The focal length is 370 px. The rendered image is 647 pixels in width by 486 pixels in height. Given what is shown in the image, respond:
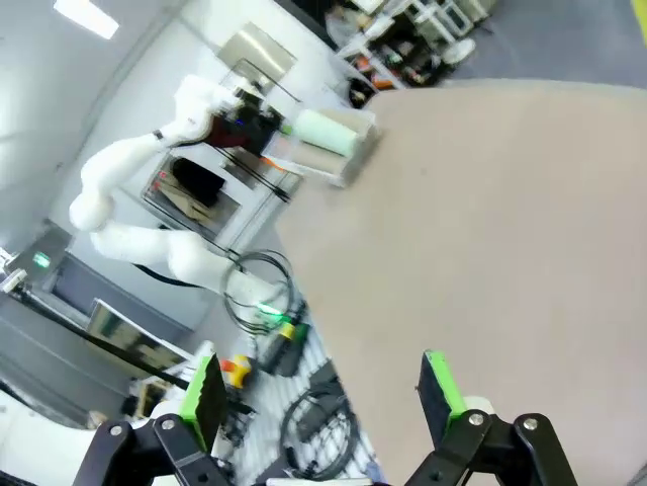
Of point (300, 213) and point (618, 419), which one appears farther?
point (300, 213)

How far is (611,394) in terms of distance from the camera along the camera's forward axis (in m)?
0.24

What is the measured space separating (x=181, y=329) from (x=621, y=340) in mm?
5041

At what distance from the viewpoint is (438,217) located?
1.891 feet

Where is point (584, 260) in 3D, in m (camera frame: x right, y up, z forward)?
(0.286, -0.007, 0.330)

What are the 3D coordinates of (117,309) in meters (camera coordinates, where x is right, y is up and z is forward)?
(-2.795, -0.744, 4.380)

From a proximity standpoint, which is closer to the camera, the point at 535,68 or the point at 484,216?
the point at 484,216

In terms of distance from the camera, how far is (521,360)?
0.34m

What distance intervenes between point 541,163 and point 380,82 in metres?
3.17

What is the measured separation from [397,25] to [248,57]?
1.82 meters

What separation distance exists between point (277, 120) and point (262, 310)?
56.1cm

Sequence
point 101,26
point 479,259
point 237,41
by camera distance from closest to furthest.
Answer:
point 479,259, point 101,26, point 237,41

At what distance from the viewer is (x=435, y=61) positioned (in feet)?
9.24

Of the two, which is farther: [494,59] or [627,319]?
[494,59]

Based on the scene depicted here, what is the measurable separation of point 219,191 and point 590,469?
4.30m

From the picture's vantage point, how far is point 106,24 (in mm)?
2252

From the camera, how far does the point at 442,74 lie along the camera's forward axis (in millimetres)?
2863

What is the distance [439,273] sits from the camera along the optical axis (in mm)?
510

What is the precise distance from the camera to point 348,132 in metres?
0.90

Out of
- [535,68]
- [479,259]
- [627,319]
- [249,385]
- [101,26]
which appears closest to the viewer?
[627,319]

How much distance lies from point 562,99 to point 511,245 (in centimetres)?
28.1

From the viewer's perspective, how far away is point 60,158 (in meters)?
3.23

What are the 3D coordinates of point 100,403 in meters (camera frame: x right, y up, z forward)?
(-1.930, -1.286, 2.561)
